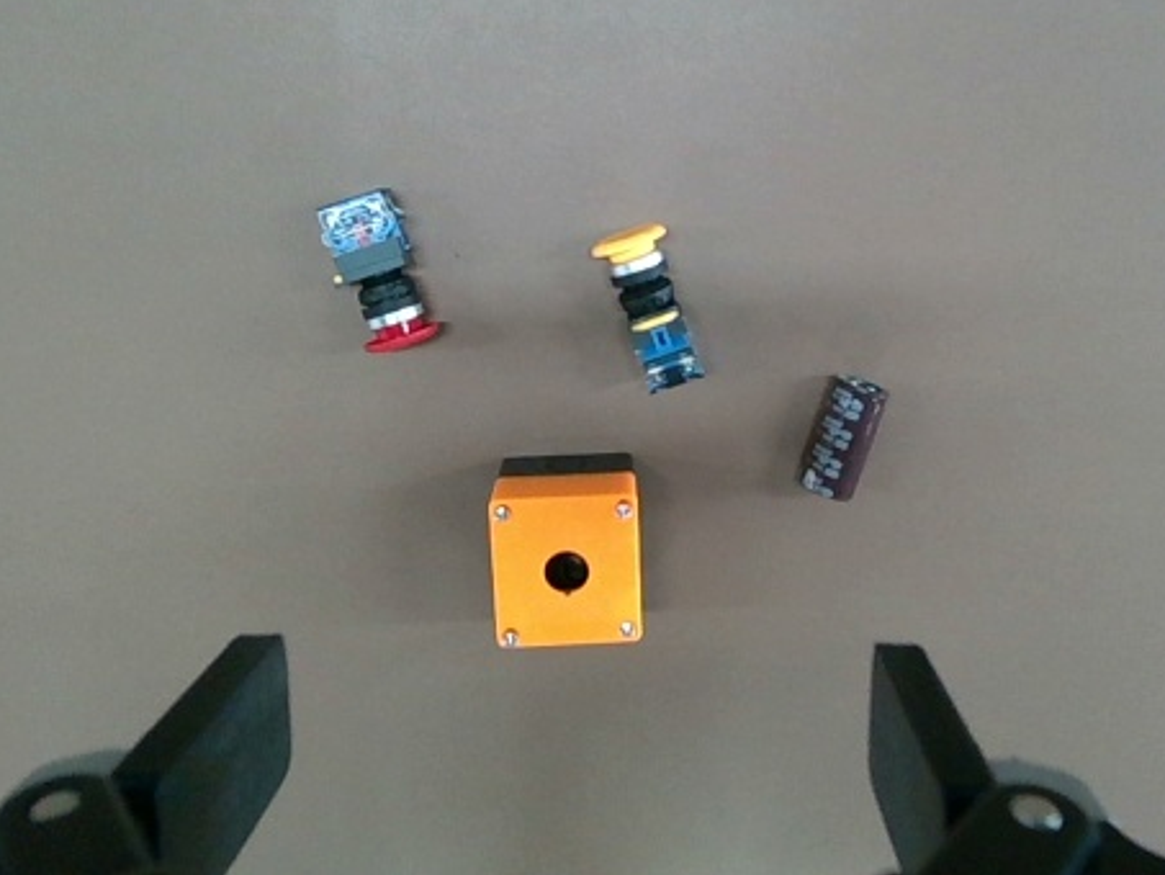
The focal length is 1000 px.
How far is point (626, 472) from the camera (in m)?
0.522
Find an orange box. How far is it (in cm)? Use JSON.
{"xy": [564, 513], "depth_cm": 48.2}
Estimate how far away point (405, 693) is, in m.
0.565
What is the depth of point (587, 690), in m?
0.570
